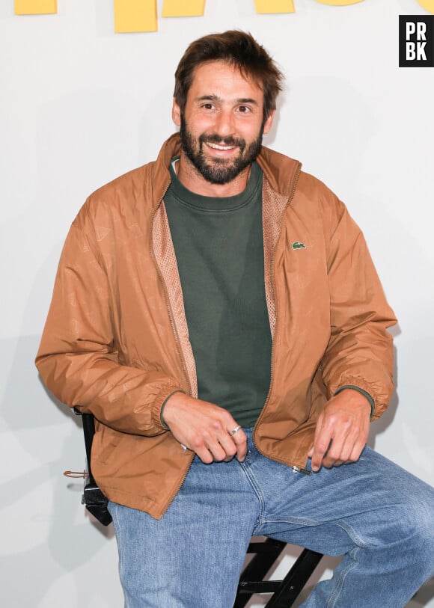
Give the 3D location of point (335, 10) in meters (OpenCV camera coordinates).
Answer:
(0.34, -0.83, 2.42)

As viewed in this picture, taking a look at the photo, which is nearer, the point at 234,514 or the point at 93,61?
the point at 234,514

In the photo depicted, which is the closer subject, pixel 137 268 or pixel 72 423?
pixel 137 268

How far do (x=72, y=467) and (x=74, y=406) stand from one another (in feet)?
2.32

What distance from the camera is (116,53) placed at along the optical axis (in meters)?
2.42

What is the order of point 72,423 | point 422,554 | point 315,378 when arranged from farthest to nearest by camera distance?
point 72,423 → point 315,378 → point 422,554

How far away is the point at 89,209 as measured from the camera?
2.04 m

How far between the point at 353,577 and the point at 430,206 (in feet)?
3.70

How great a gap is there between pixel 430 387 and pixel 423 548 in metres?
0.83

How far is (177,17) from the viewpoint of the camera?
242 cm

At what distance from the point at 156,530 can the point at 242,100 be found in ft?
3.40

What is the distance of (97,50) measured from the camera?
2416mm

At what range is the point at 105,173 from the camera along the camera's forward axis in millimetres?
2469

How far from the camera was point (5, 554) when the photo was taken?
8.62 feet

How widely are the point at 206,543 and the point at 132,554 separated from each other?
158 millimetres

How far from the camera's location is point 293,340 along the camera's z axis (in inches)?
79.6

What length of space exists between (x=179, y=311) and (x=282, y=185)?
1.41 feet

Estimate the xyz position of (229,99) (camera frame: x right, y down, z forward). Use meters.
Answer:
(0.03, -0.50, 2.08)

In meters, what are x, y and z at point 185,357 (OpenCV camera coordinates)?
(-0.07, 0.13, 1.99)

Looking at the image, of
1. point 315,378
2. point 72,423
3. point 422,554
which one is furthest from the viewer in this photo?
point 72,423

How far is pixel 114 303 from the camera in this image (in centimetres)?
202

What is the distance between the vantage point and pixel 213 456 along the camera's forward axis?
187 cm

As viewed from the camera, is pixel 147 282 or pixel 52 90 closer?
pixel 147 282
